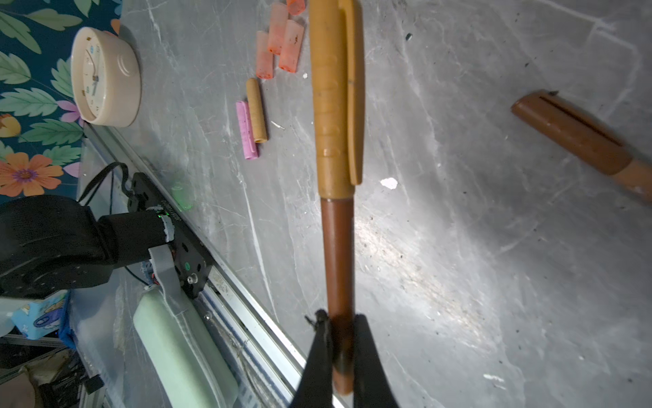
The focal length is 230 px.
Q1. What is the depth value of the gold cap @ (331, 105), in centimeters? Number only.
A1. 6.7

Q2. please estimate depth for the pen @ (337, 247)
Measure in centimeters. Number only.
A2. 7.9

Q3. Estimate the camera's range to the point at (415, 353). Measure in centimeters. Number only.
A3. 18.6

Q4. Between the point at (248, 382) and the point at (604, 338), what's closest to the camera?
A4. point at (604, 338)

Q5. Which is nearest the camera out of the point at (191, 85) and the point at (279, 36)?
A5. point at (279, 36)

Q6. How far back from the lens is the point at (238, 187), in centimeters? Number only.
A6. 26.3

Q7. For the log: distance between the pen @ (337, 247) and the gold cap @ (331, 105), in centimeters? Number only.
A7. 4.3

